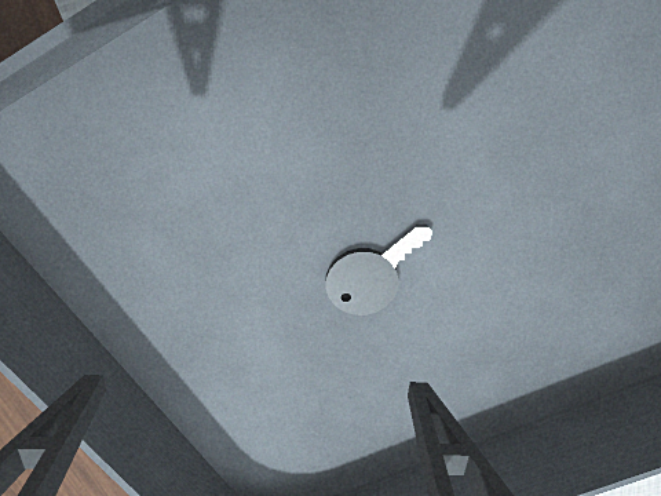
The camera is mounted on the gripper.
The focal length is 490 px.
depth reading for the key at (371, 273): 185 mm.
depth at the tray at (320, 143): 166 mm.
range the tray at (320, 143) to the surface at (50, 301): 117 mm.
